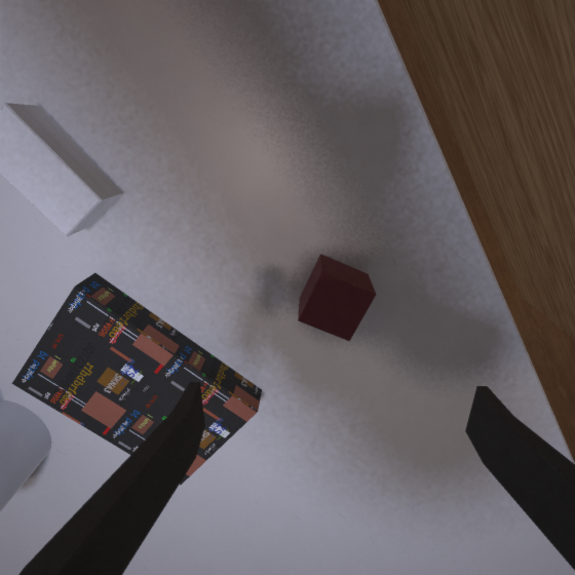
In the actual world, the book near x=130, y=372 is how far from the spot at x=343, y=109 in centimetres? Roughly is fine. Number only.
25

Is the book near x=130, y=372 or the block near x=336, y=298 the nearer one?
block

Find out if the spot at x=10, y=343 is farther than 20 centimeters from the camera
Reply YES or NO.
YES.

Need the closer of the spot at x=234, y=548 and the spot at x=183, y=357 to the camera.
spot at x=183, y=357

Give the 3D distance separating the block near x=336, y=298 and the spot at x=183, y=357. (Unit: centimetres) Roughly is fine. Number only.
13

